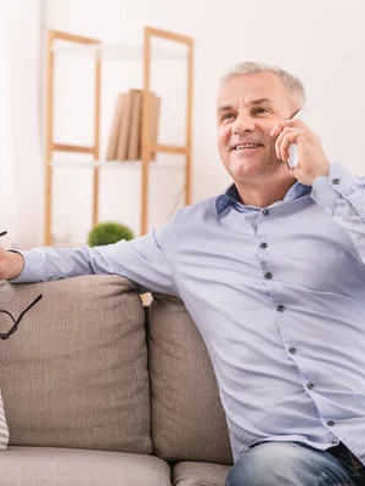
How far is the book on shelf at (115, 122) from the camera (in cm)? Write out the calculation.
Edge pixels: (123, 91), (110, 161)
True span ≈ 31.5 cm
Span in pixels = √((123 - 110)² + (161 - 91)²) = 71 px
Focal length ≈ 900 px
Depth = focal length · true span / span in pixels = 900 · 31.5 / 71 = 399.3 cm
